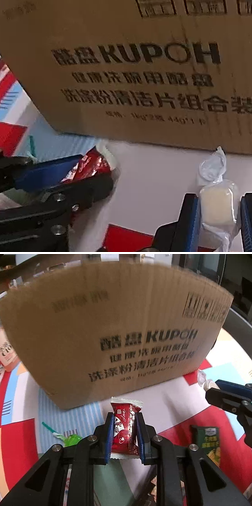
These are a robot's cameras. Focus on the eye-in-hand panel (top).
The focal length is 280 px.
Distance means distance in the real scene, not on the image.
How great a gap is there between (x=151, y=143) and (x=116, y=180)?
38 millimetres

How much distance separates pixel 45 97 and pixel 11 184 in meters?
0.074

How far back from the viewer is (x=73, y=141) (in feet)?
0.833

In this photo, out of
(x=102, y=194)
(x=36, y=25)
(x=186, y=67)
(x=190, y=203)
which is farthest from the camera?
(x=102, y=194)

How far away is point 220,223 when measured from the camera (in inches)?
4.46

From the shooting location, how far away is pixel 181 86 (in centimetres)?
14.2

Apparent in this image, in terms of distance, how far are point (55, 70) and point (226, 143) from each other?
0.398 feet

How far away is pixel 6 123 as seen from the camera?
328 mm

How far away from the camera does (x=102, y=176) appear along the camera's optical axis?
0.597 ft

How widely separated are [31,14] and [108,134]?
11.1cm

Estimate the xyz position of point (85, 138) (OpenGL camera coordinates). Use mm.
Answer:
(-37, -11, -249)

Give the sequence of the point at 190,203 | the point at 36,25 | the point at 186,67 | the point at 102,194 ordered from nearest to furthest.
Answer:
1. the point at 190,203
2. the point at 186,67
3. the point at 36,25
4. the point at 102,194

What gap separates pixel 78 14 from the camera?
0.430ft

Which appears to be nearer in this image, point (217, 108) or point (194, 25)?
point (194, 25)

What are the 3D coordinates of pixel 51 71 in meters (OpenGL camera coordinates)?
(-0.052, 0.035, -0.182)

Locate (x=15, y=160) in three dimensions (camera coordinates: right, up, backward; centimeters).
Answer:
(-7.7, -2.2, -17.9)

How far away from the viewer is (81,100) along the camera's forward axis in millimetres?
196

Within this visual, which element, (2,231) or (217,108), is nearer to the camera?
(2,231)

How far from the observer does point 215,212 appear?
0.381 feet

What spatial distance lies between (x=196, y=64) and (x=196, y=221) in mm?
71

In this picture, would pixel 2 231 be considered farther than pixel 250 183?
No

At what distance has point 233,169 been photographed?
174 mm

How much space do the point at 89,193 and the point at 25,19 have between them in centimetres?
11.0
